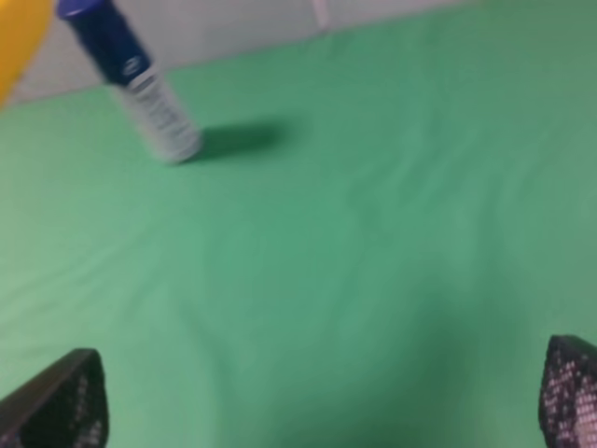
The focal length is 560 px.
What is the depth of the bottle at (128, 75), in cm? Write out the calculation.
Actual size ~ 4.2 cm
Edge pixels: (113, 86), (152, 59)
Size in the image = sqrt((152 - 113)**2 + (86 - 59)**2) = 47 px
Distance = focal length * actual size / size in the image = 560 * 4.2 / 47 = 50.0 cm
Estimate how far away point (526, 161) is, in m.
0.46
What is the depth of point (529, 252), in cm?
40.2
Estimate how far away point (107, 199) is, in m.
0.57
